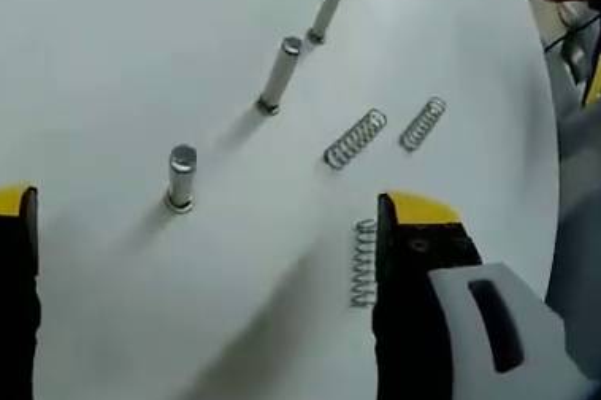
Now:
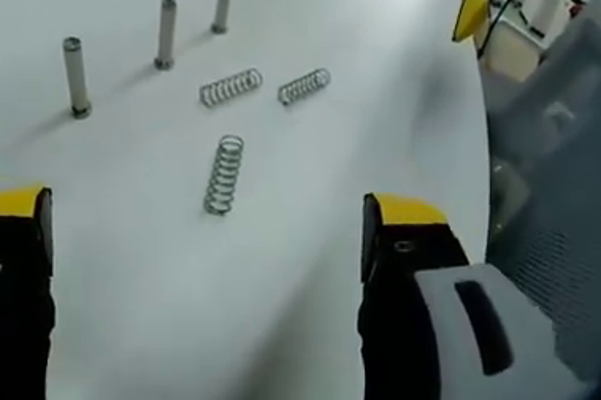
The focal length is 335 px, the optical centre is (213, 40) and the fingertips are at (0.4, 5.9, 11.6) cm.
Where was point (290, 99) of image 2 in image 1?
[414, 143]
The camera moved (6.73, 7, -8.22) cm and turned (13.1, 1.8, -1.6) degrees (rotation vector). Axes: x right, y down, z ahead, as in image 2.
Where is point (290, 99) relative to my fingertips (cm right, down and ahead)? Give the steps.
Match in image 1: (414, 143)
Lens distortion: too large to triangulate
Estimated depth ≈ 25.6 cm
Right of the camera ≈ 6.1 cm
Down from the camera ≈ 4.6 cm
Offset = (right, down, depth) − fingertips = (6.1, 4.6, 25.6) − (0.4, 5.9, 11.6) = (5.7, -1.3, 14.0) cm
Would closing now pinch that exact spot? no
